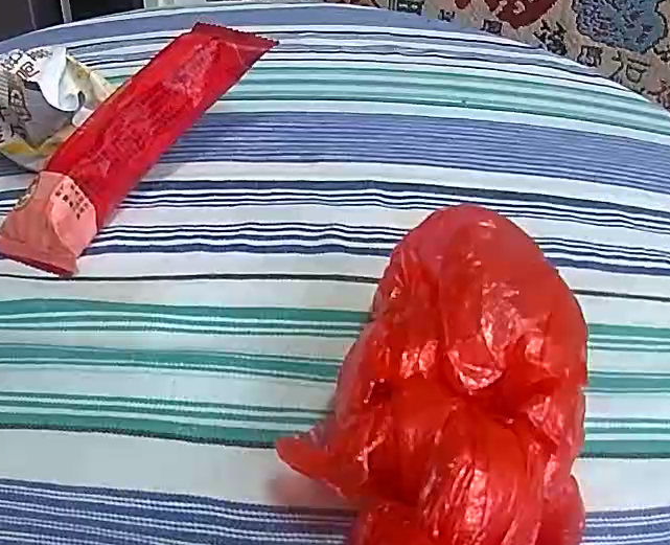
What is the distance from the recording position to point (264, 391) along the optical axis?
0.173m

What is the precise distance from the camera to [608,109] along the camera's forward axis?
35.6 cm

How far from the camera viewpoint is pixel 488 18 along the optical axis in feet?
2.112

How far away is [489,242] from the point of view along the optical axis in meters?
0.136

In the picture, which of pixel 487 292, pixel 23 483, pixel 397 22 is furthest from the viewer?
pixel 397 22

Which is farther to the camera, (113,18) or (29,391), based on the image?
(113,18)

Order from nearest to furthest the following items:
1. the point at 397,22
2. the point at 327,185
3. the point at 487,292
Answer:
the point at 487,292, the point at 327,185, the point at 397,22

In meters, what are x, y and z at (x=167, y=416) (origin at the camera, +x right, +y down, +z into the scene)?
(-0.045, 0.038, 0.165)

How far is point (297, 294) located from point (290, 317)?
0.038ft

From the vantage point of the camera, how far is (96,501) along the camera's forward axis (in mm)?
143

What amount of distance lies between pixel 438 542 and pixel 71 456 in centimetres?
10.5

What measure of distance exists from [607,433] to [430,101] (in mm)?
224

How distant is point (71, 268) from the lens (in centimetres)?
21.5

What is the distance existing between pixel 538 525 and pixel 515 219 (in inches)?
6.38

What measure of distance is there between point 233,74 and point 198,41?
0.022 meters

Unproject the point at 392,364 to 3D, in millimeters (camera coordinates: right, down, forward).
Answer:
(10, 17, 116)

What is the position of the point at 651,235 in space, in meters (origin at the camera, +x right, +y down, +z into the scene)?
(0.131, -0.020, 0.245)

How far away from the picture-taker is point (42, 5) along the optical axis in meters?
0.762

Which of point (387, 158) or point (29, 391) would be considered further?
point (387, 158)

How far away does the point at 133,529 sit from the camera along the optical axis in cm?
13.7

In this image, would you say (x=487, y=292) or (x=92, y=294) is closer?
(x=487, y=292)

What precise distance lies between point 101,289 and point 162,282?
0.021 m

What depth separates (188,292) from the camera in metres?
0.207
